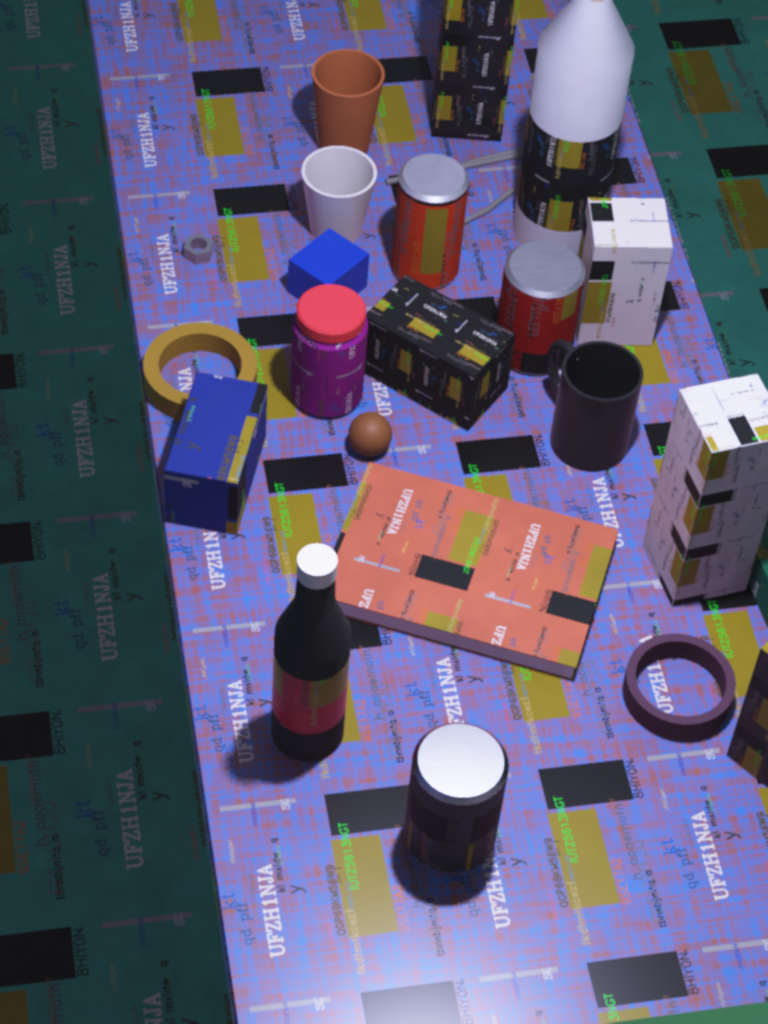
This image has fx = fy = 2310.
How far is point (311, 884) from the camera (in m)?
1.810
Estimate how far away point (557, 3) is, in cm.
250.6
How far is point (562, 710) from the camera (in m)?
1.927
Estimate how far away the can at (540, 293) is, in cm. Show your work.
Physical size ≈ 12.6 cm
Edges: (529, 373), (548, 241)
Apparent size = √((548 - 529)² + (373 - 241)²) = 133 px
Depth = focal length · physical size / apparent size = 2310 · 12.6 / 133 = 218.8 cm
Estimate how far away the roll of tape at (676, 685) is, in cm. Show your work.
Physical size ≈ 9.0 cm
Edges: (626, 671), (731, 701)
Apparent size = √((731 - 626)² + (701 - 671)²) = 109 px
Depth = focal length · physical size / apparent size = 2310 · 9.0 / 109 = 190.7 cm
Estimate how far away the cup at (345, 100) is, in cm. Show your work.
Physical size ≈ 9.5 cm
Edges: (340, 145), (351, 49)
Apparent size = √((351 - 340)² + (145 - 49)²) = 97 px
Depth = focal length · physical size / apparent size = 2310 · 9.5 / 97 = 226.2 cm
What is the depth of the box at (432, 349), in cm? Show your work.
Physical size ≈ 14.8 cm
Edges: (367, 313), (504, 389)
Apparent size = √((504 - 367)² + (389 - 313)²) = 157 px
Depth = focal length · physical size / apparent size = 2310 · 14.8 / 157 = 217.8 cm
